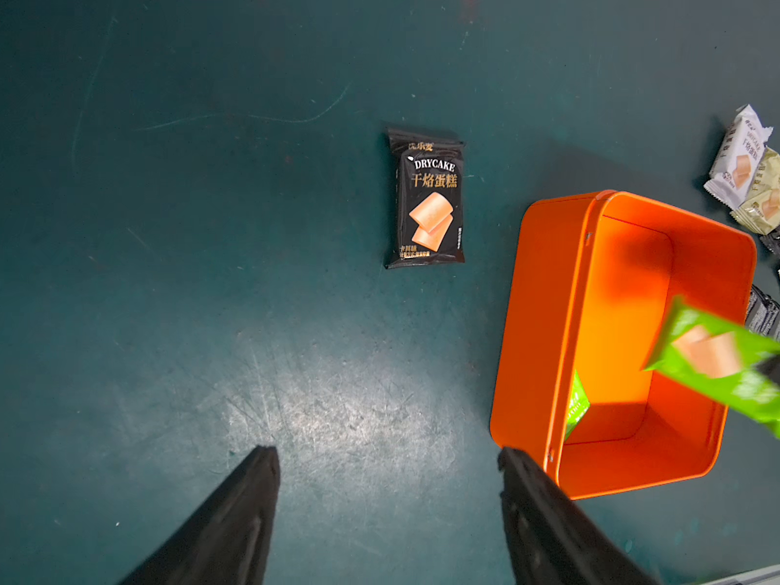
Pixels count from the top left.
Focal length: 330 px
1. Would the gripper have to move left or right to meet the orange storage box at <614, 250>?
right
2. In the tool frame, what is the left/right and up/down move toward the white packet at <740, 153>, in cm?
33.0 to the right, 5.3 up
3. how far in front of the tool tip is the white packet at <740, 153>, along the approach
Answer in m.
0.264
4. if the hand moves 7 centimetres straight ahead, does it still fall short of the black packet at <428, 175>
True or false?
true
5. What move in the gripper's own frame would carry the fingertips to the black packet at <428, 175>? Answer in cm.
2.2 to the right, 5.5 up, 13.6 forward
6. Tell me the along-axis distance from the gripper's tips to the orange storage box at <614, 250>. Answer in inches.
7.6
